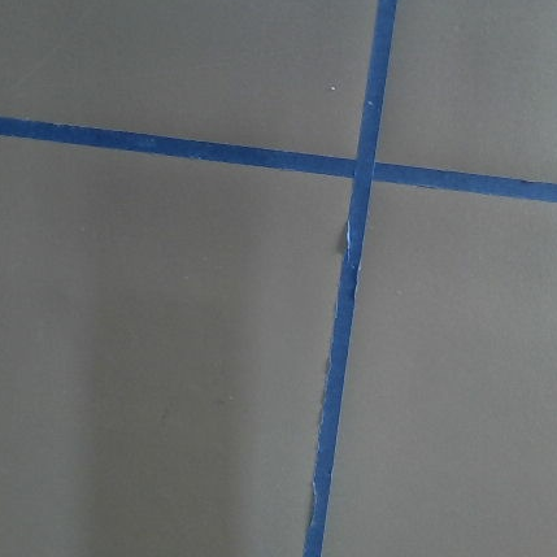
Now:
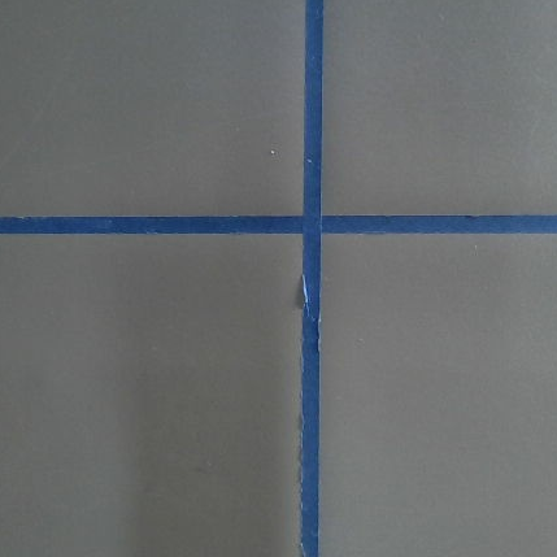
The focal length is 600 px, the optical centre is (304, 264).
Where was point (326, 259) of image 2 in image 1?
[374, 207]
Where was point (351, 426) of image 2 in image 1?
[377, 376]
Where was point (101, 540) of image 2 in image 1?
[115, 461]
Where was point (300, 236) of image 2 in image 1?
[350, 181]
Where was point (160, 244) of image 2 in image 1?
[203, 171]
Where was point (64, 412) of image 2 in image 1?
[87, 331]
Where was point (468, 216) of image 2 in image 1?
[522, 180]
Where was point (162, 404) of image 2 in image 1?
[190, 334]
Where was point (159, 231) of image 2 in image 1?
[203, 157]
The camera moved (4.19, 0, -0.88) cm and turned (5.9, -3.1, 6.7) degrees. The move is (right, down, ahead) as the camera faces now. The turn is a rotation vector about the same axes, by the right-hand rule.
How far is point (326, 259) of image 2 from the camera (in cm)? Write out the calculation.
Same point in image 1: (374, 207)
Lens distortion: small
Without the rotation = (374, 207) rotated by (-5.9, 3.1, -6.7) degrees = (403, 259)
Shift in x = 403 - 326 = 77 px
Pixels from centre = 403 - 304 = 99 px
Depth = (focal length * move right - pixels from centre * move ahead) / shift = (600 * 4.19 - 99 * (-0.88)) / 77 = (2514 - (-87.12)) / 77 = 2601.12 / 77 = 33.8 cm
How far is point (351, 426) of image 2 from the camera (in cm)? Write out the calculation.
Same point in image 1: (377, 376)
Lens distortion: small
Without the rotation = (377, 376) rotated by (-5.9, 3.1, -6.7) degrees = (429, 431)
Shift in x = 429 - 351 = 78 px
Pixels from centre = 429 - 304 = 125 px
Depth = (focal length * move right - pixels from centre * move ahead) / shift = (600 * 4.19 - 125 * (-0.88)) / 78 = (2514 - (-110)) / 78 = 2624 / 78 = 33.6 cm
